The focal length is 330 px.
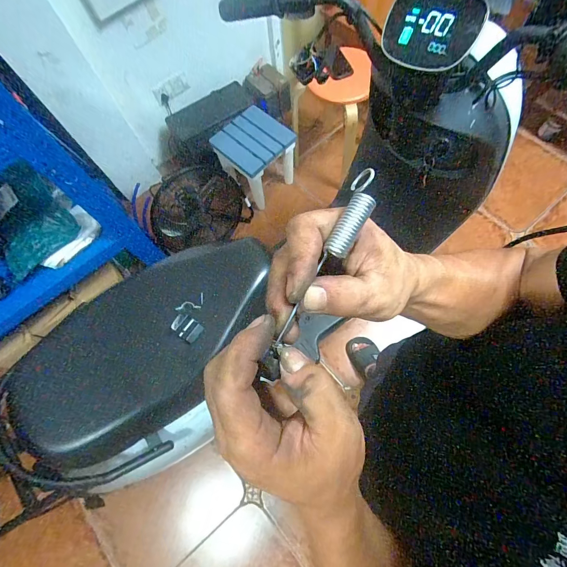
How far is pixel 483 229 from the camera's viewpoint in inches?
55.58

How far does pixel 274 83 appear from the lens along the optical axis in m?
1.540

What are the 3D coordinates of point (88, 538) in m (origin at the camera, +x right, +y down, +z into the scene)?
(-0.674, 0.883, 1.150)

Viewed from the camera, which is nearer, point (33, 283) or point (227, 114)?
point (33, 283)

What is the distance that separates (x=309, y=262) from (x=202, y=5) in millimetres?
1539

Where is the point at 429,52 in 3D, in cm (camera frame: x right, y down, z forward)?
(23.5, -37.2, 53.4)

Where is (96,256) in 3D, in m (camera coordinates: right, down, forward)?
(-0.621, -0.090, 1.102)

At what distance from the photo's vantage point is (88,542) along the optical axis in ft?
3.765

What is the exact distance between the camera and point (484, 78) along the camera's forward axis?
53.3 centimetres

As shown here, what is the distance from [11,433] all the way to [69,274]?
64.6 centimetres

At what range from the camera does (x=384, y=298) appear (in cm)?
19.8

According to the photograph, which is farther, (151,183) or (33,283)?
(151,183)

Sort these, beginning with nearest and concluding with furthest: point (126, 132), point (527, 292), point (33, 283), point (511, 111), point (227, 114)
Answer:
1. point (527, 292)
2. point (511, 111)
3. point (33, 283)
4. point (126, 132)
5. point (227, 114)

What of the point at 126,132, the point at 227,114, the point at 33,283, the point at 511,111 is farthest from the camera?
the point at 227,114

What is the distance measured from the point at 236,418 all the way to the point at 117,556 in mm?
1401

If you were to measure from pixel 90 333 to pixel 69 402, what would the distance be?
12.7 centimetres

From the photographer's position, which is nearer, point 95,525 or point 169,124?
point 95,525

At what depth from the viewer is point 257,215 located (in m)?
1.481

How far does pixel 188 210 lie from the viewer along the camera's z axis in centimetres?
126.7

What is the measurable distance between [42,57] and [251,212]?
32.72 inches

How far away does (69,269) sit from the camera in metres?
1.089

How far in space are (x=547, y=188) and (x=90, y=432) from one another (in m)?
1.882

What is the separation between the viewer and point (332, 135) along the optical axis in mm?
1596
